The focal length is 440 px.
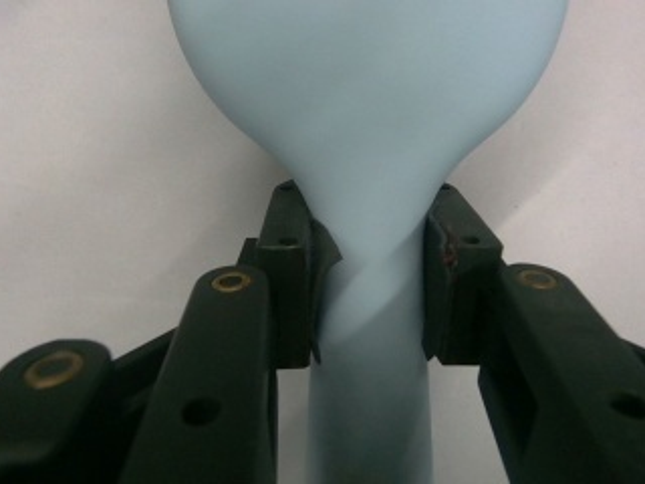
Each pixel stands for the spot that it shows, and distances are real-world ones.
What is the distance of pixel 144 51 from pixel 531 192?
0.119 m

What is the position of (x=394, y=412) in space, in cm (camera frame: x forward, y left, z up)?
(9.1, -1.5, -3.6)

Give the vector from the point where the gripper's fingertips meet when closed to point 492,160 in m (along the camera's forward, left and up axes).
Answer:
(0.016, -0.040, 0.019)

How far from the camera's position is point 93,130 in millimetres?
128

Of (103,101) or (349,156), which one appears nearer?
(349,156)

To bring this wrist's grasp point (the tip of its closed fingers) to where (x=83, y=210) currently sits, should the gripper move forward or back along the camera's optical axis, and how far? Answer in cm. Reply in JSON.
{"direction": "forward", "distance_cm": 1.9}

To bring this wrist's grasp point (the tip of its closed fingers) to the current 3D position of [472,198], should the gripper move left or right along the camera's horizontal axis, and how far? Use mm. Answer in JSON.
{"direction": "right", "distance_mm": 34}

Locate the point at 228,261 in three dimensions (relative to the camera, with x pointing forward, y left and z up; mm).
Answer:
(125, 26, -5)

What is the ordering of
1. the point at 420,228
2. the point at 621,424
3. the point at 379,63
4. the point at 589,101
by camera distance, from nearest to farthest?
the point at 621,424 < the point at 379,63 < the point at 420,228 < the point at 589,101

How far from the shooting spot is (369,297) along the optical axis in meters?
0.089

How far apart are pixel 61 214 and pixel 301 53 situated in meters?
0.096

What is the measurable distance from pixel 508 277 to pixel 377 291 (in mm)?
26

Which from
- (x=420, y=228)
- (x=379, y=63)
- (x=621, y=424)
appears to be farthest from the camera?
(x=420, y=228)

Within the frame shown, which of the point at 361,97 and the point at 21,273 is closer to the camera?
the point at 361,97

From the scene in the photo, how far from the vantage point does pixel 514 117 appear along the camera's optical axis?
4.85 inches

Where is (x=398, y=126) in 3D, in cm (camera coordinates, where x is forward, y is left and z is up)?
(7.3, -1.3, 1.9)

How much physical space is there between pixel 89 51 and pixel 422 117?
108 millimetres

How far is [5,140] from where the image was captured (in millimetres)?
129

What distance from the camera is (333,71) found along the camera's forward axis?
68mm

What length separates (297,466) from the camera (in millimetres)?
121

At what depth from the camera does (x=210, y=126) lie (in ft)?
0.416

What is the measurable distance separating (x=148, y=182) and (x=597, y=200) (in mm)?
129

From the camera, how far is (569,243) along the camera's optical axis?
0.122 m

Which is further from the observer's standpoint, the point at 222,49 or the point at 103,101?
the point at 103,101

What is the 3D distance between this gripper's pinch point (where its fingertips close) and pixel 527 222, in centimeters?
5.2

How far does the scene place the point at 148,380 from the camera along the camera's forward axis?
6.7 centimetres
